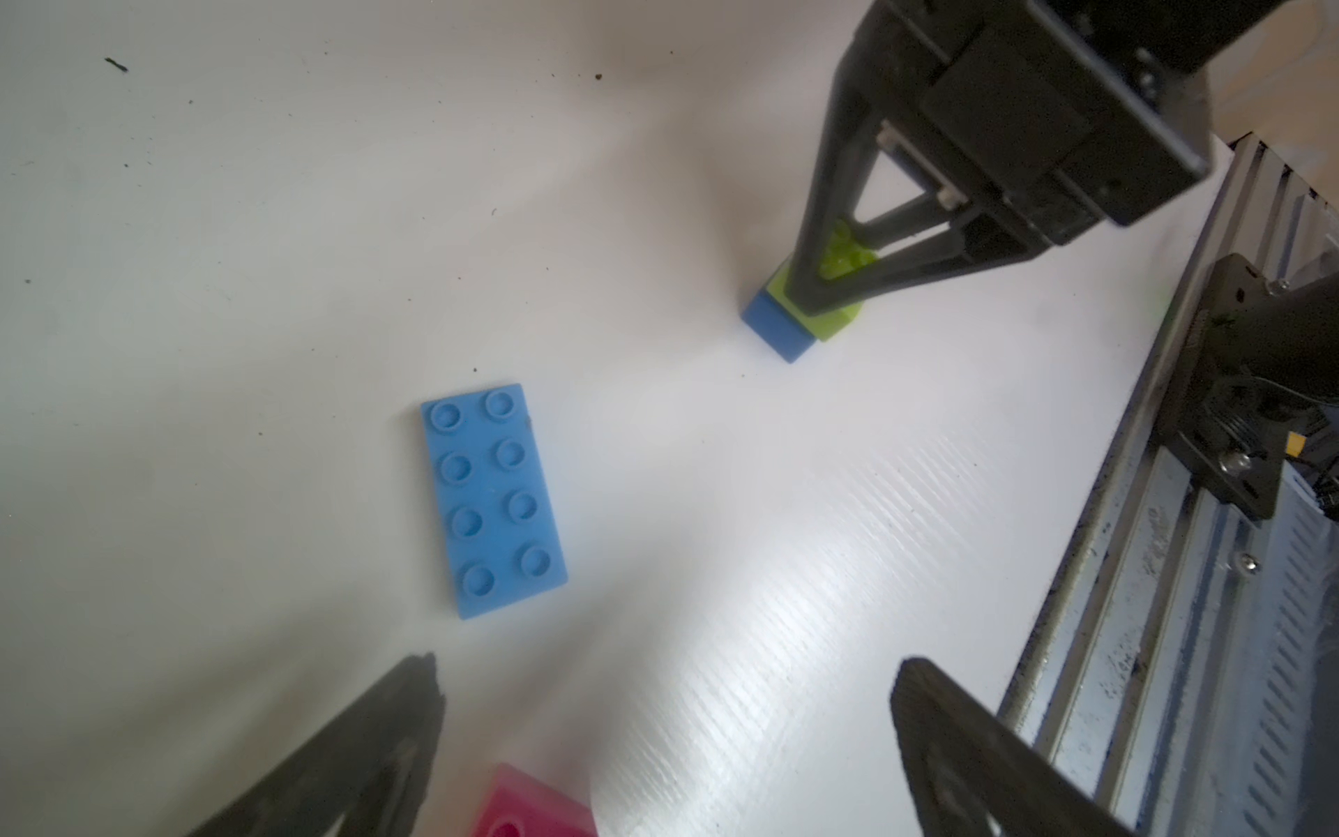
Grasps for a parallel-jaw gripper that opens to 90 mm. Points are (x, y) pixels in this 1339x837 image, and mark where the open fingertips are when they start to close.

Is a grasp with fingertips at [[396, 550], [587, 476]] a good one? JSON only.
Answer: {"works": true}

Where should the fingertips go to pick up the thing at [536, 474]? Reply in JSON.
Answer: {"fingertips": [[407, 525], [576, 477]]}

